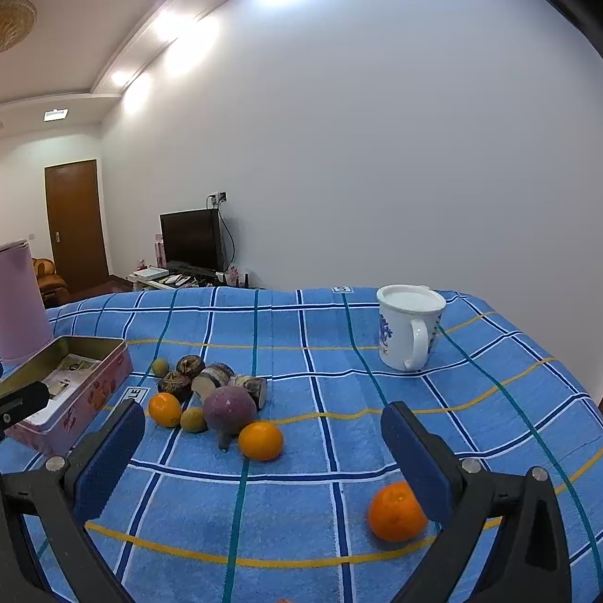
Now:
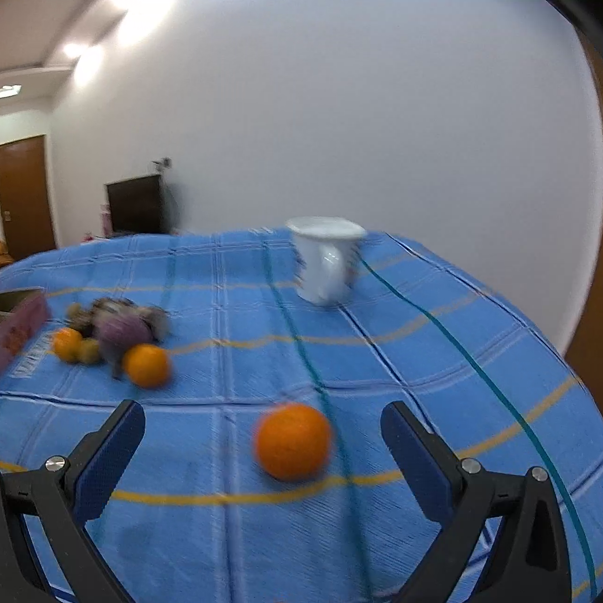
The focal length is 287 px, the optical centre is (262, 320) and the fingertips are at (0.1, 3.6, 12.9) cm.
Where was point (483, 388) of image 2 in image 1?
[540, 454]
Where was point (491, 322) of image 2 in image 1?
[550, 391]
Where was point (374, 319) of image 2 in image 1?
[452, 388]
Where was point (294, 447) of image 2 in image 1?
[403, 516]
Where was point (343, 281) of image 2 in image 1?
[427, 351]
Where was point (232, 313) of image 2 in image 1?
[322, 378]
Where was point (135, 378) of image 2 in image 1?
[248, 452]
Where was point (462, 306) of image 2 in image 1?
[527, 375]
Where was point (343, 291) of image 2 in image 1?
[425, 359]
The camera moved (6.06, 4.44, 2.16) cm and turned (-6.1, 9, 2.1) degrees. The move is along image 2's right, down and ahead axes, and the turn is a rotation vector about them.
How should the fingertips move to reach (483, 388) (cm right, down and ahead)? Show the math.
Match in image 1: (540, 454)
Lens distortion: too large to triangulate
Estimated depth ≈ 18.8 cm
Right of the camera ≈ 19.2 cm
Down from the camera ≈ 5.9 cm
From the fingertips = (right, down, depth) - fingertips = (19.2, 5.9, 18.8) - (0.1, 3.6, 12.9) = (19.1, 2.3, 5.9) cm
Between the fingers? no
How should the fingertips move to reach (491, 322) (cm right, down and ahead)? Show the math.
Match in image 1: (550, 391)
Lens distortion: too large to triangulate
Estimated depth ≈ 22.7 cm
Right of the camera ≈ 23.7 cm
Down from the camera ≈ 0.2 cm
From the fingertips = (right, down, depth) - fingertips = (23.7, 0.2, 22.7) - (0.1, 3.6, 12.9) = (23.6, -3.4, 9.8) cm
Between the fingers? no
